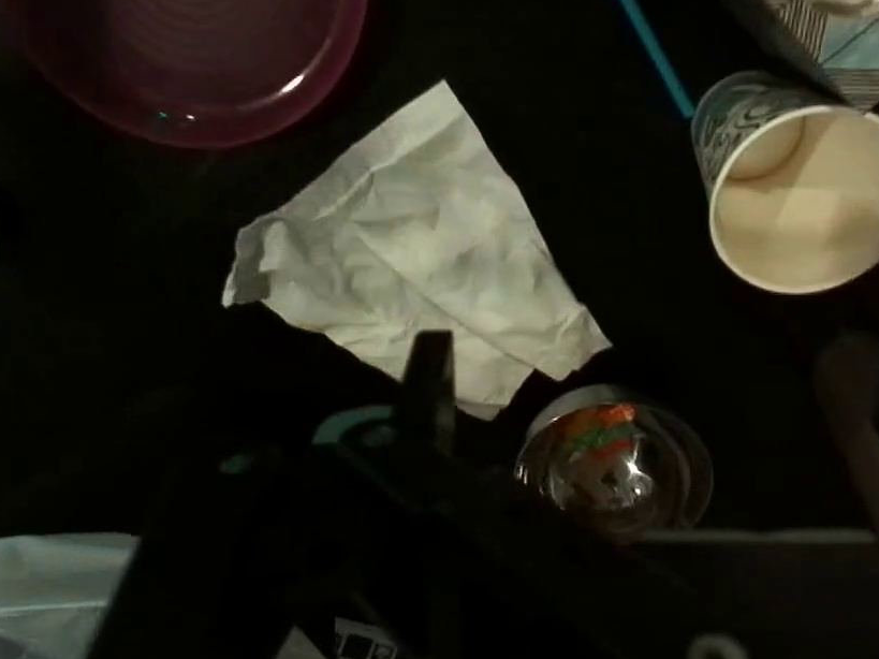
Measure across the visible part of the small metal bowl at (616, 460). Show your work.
True size ≈ 12.3 cm
Edge pixels: (534, 419), (706, 505)
Size in pixels = sqrt((706 - 534)^2 + (505 - 419)^2) = 192 px
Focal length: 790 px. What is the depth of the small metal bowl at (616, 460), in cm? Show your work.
Distance from the camera = focal length * true size / size in pixels = 790 * 12.3 / 192 = 50.6 cm
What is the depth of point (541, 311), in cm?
47.4
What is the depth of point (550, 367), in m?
0.498
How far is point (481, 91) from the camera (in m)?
0.430
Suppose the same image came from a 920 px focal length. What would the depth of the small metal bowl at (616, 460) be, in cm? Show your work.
Distance from the camera = focal length * true size / size in pixels = 920 * 12.3 / 192 = 58.9 cm
